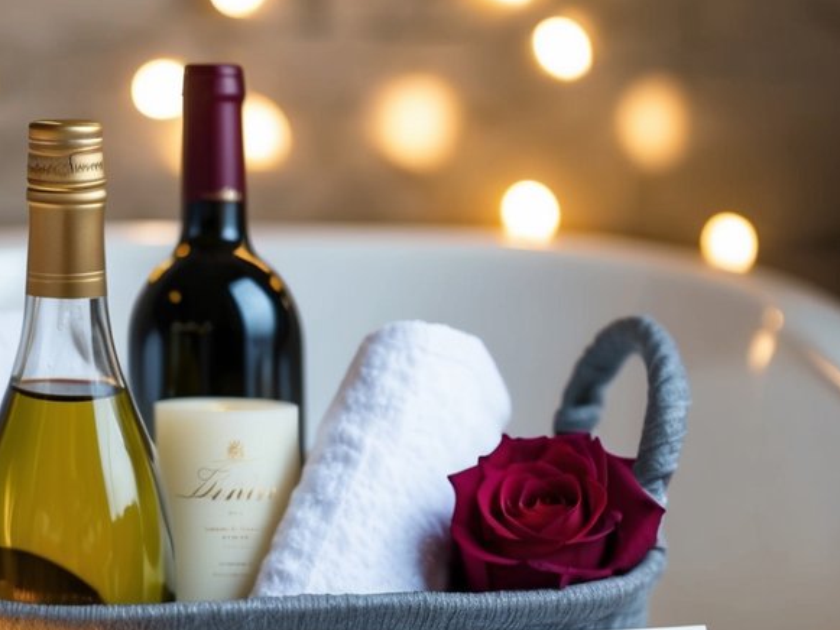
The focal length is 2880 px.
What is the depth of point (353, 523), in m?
1.143
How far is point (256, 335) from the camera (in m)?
1.358
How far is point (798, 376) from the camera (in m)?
1.607
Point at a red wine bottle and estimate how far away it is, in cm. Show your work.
Position in the image: (213, 273)
Edges: (213, 65), (216, 393)
Size in the image = sqrt((216 - 213)**2 + (393 - 65)**2) = 328 px
Physical size ~ 15.4 cm
Distance from the camera = focal length * physical size / size in the image = 2880 * 15.4 / 328 = 135.2 cm
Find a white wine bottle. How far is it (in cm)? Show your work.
Position in the image: (67, 415)
Edges: (64, 120), (70, 601)
Size in the image = sqrt((70 - 64)**2 + (601 - 120)**2) = 481 px
Physical size ~ 19.2 cm
Distance from the camera = focal length * physical size / size in the image = 2880 * 19.2 / 481 = 115.0 cm
